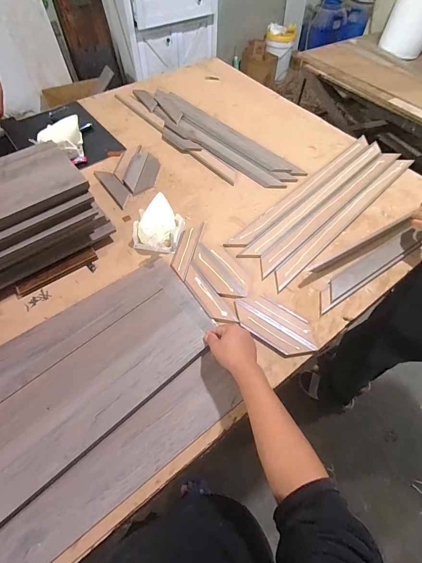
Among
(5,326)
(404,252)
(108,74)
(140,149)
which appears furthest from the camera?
(108,74)

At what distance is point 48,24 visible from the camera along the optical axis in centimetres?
190.3

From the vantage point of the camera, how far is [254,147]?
904 mm

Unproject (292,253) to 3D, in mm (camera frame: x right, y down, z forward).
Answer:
(198, -67, 684)

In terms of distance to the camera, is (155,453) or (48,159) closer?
(155,453)

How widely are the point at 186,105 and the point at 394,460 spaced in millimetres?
1615

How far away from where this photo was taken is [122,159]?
2.914ft

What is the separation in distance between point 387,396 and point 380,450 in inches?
8.62

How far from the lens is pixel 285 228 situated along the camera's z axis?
28.67 inches

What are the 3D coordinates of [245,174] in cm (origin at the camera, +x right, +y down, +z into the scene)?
(10.4, -32.3, 85.0)

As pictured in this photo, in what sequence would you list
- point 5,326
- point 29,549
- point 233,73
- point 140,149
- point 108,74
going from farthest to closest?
point 108,74, point 233,73, point 140,149, point 5,326, point 29,549

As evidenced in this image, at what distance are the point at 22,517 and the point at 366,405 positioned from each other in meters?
1.292

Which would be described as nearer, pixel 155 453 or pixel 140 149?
pixel 155 453

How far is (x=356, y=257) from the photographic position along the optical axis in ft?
2.217

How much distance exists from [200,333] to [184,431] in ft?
0.576

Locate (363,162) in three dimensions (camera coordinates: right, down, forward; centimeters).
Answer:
(47.1, -36.8, 87.0)

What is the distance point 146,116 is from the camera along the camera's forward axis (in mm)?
1005

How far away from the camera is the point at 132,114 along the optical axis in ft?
3.329

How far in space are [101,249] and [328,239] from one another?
0.570 meters

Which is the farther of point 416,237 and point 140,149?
point 140,149

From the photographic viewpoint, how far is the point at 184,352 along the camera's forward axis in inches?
21.22

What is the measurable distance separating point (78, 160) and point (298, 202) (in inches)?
26.99

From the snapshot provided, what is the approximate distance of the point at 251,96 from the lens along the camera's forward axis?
1.071m
